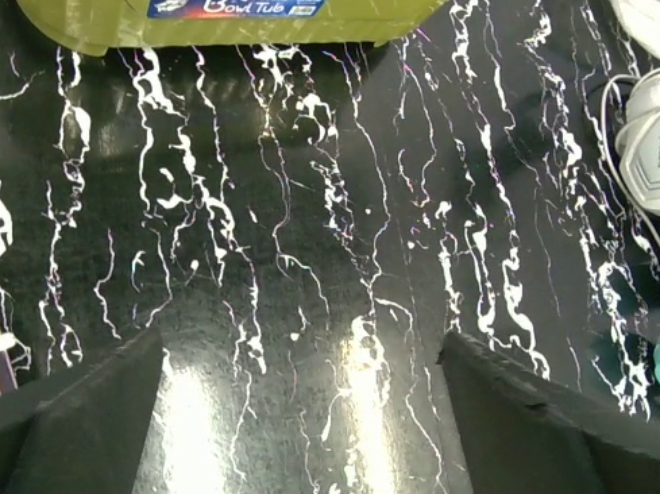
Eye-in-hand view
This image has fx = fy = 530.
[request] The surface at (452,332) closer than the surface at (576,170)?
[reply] Yes.
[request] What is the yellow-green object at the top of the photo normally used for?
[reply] Holding or carrying things
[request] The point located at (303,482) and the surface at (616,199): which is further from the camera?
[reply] surface at (616,199)
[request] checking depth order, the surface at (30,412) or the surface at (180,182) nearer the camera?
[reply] surface at (30,412)
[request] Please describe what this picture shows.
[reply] A black surface with white marble-like veins is seen from above, with two dark gripper fingers at the bottom, part of a yellow-green tub with a blue label at the top, and white objects at the right edge.
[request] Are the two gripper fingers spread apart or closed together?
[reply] Spread apart
